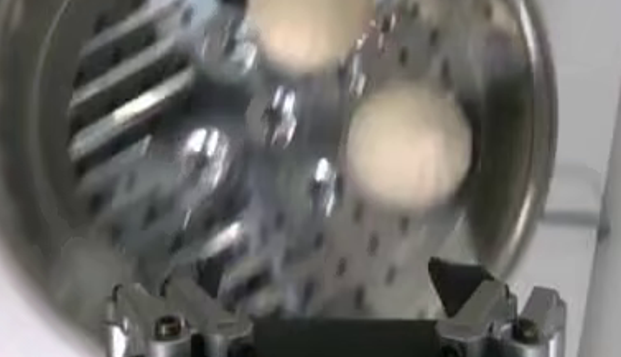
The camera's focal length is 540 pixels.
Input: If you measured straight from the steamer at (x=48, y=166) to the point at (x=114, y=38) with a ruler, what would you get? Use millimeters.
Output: Close to 85 millimeters.
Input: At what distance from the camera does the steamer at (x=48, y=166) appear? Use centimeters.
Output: The depth is 30.7 centimeters.
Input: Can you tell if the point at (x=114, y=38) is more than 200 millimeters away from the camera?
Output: Yep.
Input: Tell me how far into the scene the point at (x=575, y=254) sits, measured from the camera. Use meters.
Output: 0.528 meters.
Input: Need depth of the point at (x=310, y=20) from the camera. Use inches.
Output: Approximately 12.1 inches.
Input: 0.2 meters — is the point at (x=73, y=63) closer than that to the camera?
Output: Nope.
